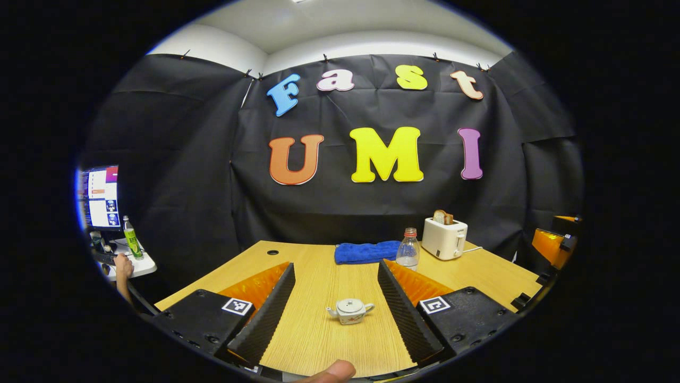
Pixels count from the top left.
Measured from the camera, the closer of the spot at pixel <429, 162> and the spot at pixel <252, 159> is the spot at pixel <429, 162>.
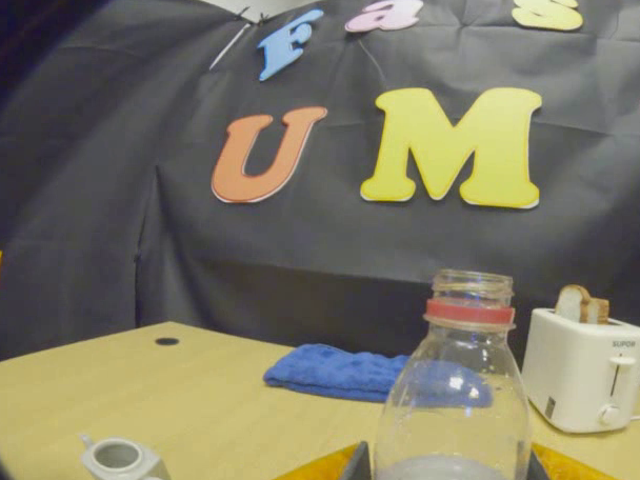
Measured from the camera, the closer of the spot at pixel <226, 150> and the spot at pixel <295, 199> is the spot at pixel <295, 199>.
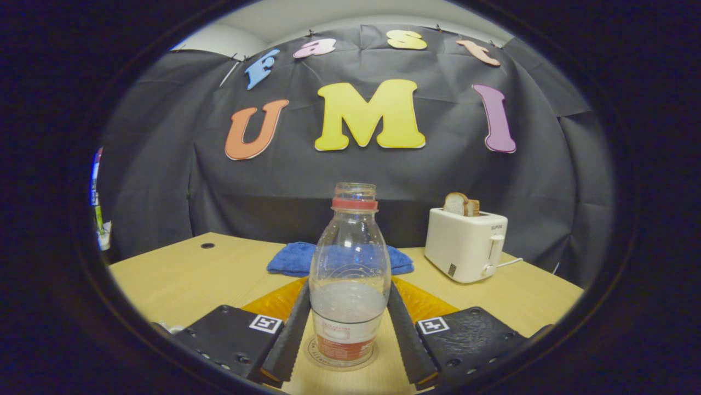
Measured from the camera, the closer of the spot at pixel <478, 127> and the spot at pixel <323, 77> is the spot at pixel <478, 127>.
